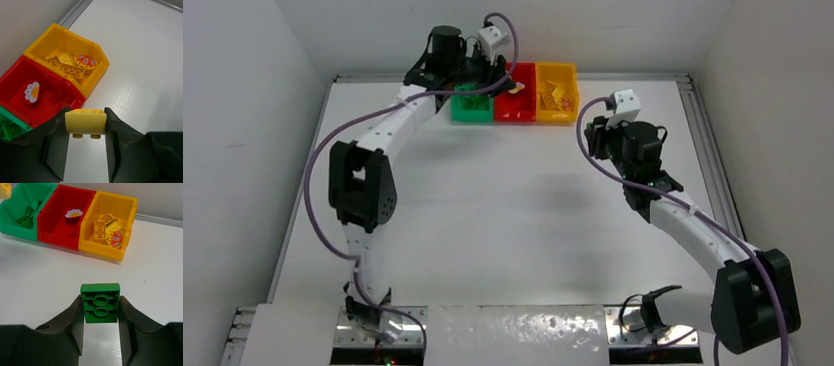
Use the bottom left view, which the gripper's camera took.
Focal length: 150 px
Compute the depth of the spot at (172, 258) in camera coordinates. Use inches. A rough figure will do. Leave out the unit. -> 16
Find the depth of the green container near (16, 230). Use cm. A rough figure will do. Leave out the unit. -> 44
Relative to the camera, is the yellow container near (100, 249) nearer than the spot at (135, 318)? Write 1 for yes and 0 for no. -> 0
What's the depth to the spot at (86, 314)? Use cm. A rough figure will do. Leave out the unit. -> 14
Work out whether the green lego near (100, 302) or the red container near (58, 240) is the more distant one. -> red container
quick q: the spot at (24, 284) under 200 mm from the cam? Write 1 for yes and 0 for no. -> 0
